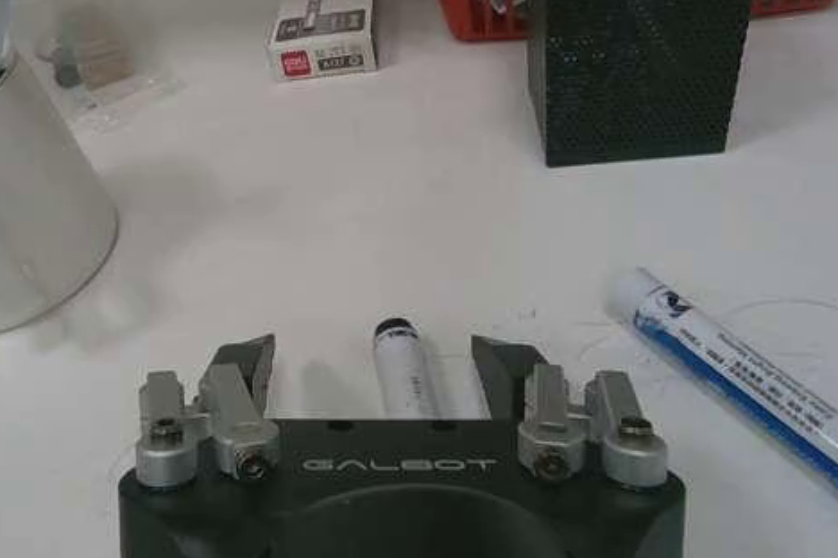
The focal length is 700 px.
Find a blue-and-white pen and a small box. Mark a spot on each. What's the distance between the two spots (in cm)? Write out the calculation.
Blue-and-white pen: pixel (770, 394), depth: about 18.7 cm
Small box: pixel (326, 33), depth: about 37.9 cm
Offset across the image: about 18.8 cm
Depth offset = 37.9 - 18.7 = 19.2 cm
Distance = sqrt(offset across the image^2 + depth offset^2) = sqrt(18.8^2 + 19.2^2) = 26.9 cm
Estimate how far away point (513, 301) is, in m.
0.24
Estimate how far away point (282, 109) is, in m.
0.37
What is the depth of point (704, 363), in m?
0.20
